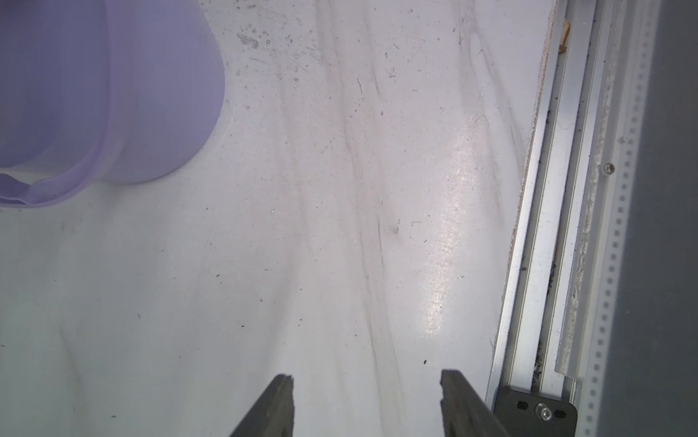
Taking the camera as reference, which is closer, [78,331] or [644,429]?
[78,331]

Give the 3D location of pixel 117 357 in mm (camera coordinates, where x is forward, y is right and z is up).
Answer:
(226, -184, -104)

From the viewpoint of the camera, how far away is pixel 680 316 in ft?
0.887

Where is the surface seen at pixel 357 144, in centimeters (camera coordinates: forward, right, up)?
(25.2, 0.8, 6.1)

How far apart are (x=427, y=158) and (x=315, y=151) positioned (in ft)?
0.331

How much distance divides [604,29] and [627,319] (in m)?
0.267

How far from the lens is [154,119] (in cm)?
16.5

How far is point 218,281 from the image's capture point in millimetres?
235

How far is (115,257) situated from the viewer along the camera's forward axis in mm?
230

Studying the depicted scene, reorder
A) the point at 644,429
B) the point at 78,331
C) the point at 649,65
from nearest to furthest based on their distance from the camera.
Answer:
1. the point at 78,331
2. the point at 644,429
3. the point at 649,65

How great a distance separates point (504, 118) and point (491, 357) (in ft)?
0.672

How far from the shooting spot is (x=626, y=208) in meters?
0.272

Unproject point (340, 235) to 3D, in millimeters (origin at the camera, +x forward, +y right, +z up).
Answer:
(246, -6, -14)

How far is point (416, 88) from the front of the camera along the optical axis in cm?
26.0

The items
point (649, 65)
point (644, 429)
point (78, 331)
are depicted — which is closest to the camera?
point (78, 331)

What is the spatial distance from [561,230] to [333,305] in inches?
8.81

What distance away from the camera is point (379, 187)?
9.91 inches

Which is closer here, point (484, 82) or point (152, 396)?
point (152, 396)

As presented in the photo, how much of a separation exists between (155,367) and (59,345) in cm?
7.5

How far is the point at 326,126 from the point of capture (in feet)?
0.823

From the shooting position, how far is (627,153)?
27.6cm

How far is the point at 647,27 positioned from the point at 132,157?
475mm

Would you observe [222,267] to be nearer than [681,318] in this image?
Yes
